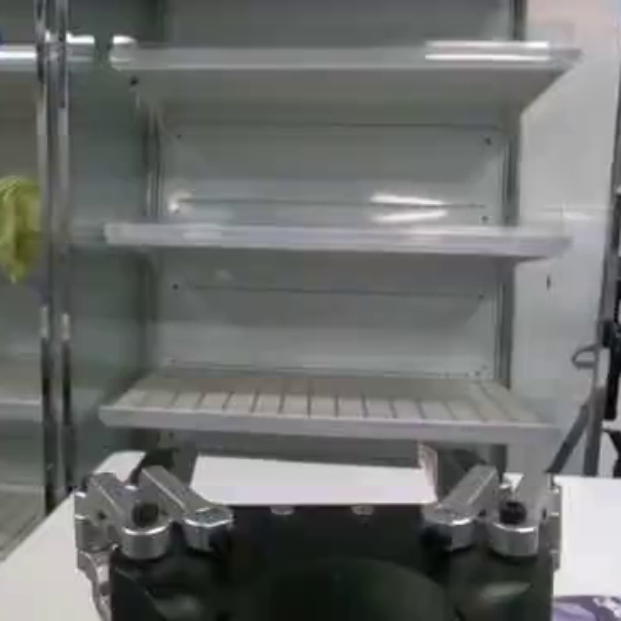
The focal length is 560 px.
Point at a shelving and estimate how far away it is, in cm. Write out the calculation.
Location: (184, 400)
Edges: (123, 396), (537, 415)
Apparent size = sqrt((537 - 123)^2 + (415 - 396)^2) = 414 px
Physical size ≈ 87.4 cm
Depth = focal length * physical size / apparent size = 560 * 87.4 / 414 = 118.2 cm
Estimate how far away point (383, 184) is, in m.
1.420
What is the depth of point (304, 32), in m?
1.412
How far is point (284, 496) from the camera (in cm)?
61.9
